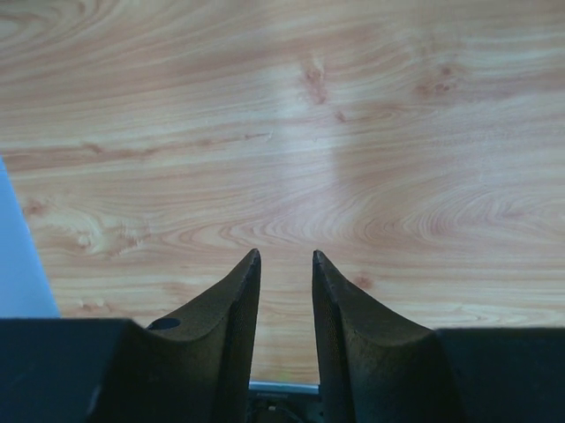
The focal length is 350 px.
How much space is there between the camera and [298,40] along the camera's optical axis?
0.821 ft

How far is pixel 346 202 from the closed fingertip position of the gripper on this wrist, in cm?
14.4

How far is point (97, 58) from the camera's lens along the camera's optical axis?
11.36 inches

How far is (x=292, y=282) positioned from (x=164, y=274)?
13.2cm

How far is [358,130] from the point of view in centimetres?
26.1

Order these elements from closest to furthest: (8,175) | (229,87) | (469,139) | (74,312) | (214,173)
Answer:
(469,139) < (229,87) < (214,173) < (8,175) < (74,312)

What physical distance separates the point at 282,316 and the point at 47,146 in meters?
0.279

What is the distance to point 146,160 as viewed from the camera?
309mm

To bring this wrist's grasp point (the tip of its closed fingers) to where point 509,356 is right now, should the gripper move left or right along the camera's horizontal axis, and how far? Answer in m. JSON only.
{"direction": "right", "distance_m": 0.022}

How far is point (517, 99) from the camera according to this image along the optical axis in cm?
23.2

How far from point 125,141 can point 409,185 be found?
0.247 m

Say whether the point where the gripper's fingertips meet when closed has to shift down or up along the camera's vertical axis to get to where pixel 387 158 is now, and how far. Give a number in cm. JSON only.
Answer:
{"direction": "up", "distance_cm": 6.3}

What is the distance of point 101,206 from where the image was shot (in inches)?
13.20

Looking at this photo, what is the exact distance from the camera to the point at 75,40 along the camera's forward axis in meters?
0.288

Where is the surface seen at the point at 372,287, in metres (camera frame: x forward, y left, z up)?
(0.300, -0.074, -0.064)

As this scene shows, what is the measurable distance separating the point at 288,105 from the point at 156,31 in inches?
4.76

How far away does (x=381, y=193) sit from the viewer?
273mm

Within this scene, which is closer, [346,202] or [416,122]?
[416,122]

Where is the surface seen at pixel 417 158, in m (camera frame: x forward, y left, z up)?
(0.258, -0.097, 0.042)

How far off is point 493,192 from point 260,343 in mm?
250

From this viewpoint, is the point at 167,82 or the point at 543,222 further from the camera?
the point at 167,82

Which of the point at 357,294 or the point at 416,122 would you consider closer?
the point at 357,294

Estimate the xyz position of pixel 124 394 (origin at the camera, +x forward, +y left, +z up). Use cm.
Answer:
(3.3, 1.6, -1.7)

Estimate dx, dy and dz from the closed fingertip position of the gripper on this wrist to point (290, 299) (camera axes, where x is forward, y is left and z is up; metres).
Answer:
(0.173, -0.003, -0.059)

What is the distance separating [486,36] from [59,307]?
485mm

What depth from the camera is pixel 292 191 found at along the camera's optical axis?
28.8 centimetres

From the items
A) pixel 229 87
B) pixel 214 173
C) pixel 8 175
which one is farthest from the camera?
pixel 8 175
